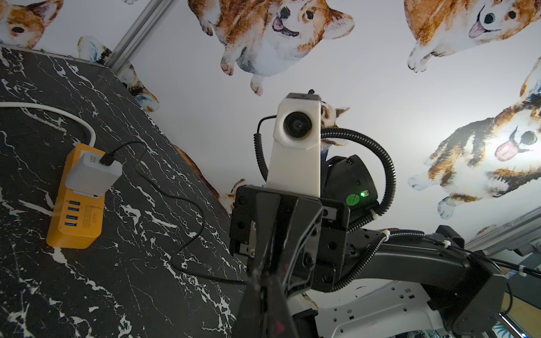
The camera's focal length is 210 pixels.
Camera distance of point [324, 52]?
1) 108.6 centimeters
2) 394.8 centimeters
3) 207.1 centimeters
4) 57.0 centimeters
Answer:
4
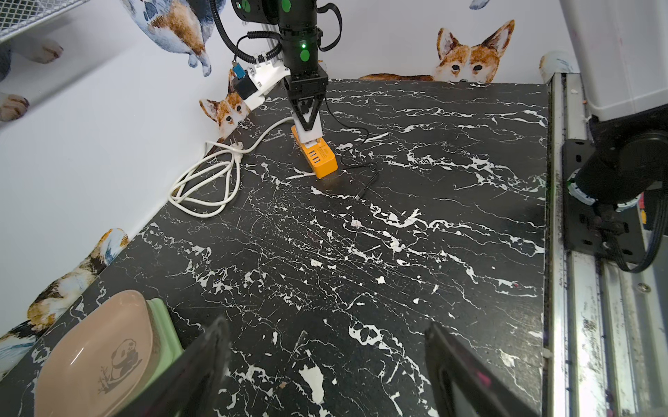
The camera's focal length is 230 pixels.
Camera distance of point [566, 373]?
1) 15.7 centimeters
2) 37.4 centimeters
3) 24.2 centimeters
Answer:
3
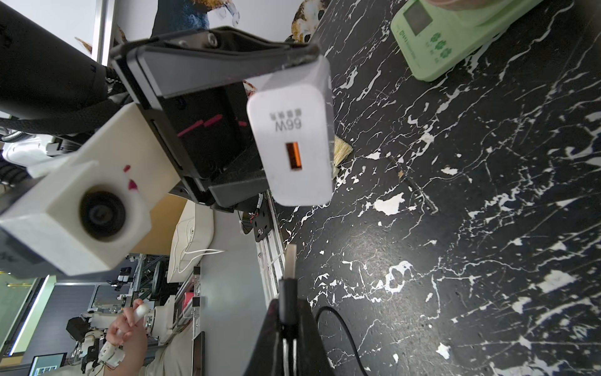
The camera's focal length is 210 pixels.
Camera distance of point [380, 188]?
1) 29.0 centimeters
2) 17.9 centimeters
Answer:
1
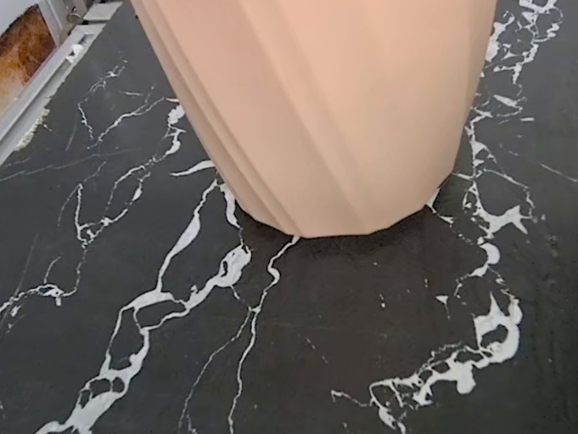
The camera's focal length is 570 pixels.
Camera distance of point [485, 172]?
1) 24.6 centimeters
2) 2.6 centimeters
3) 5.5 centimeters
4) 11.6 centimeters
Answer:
1
